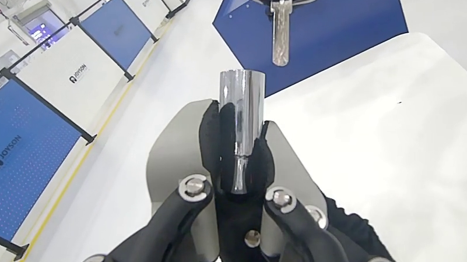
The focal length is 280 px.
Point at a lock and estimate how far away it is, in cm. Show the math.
Pixel: (240, 120)
Edges: (236, 193), (243, 69)
Size in the image = √((243 - 236)² + (193 - 69)²) = 124 px
Physical size ≈ 5.1 cm
Distance = focal length × physical size / size in the image = 280 × 5.1 / 124 = 11.5 cm
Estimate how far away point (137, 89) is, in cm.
395.1
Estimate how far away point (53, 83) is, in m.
3.362
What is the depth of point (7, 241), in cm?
232.5
